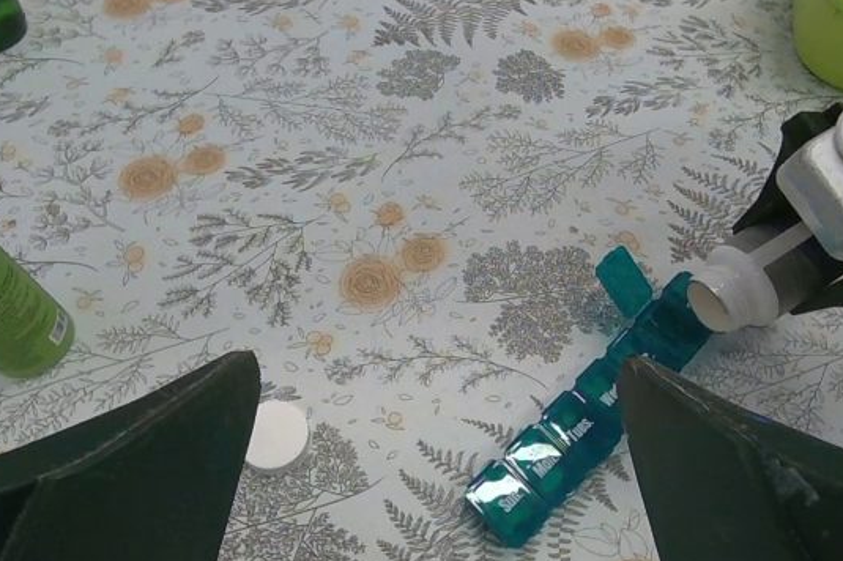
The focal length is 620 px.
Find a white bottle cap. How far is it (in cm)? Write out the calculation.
Location: (276, 435)
Edges: (271, 473), (289, 401)
Size in the image = √((289 - 271)² + (473 - 401)²) = 74 px
Real size ≈ 4.0 cm
Depth = focal length × real size / size in the image = 620 × 4.0 / 74 = 33.5 cm
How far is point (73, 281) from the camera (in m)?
0.391
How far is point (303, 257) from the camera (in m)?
0.408
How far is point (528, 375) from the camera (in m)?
0.373
